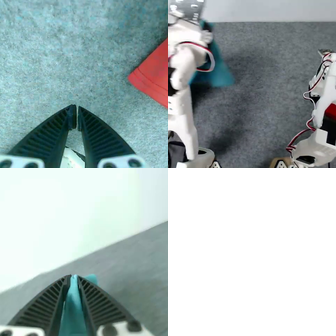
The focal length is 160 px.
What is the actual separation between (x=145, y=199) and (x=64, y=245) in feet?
0.93

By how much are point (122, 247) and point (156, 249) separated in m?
0.10

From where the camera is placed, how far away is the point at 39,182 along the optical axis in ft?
1.24

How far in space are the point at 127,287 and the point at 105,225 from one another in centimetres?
19.9

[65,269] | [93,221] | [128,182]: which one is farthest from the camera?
[65,269]

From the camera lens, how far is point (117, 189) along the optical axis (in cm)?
43.3

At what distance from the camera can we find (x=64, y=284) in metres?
0.12

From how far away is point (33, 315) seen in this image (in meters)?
0.09

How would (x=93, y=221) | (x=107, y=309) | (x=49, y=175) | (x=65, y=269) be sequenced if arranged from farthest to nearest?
1. (x=65, y=269)
2. (x=93, y=221)
3. (x=49, y=175)
4. (x=107, y=309)

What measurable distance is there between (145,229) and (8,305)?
511 mm

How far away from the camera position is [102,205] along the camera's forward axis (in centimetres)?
45.2

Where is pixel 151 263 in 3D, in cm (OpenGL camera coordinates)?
(19.5, -3.2, -45.9)

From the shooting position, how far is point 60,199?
0.41 meters

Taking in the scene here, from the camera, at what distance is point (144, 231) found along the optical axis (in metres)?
0.55

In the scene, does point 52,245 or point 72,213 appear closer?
point 72,213

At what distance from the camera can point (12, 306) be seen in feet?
1.59

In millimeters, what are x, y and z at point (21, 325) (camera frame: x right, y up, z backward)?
(-31, -37, -79)

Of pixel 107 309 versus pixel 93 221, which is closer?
pixel 107 309

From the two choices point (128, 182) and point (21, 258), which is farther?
point (21, 258)

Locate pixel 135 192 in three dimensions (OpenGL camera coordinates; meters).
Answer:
(0.145, 0.169, -0.452)

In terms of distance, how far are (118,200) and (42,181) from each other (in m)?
0.21

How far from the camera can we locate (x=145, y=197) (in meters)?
0.47

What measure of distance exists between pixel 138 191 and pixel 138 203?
35 millimetres
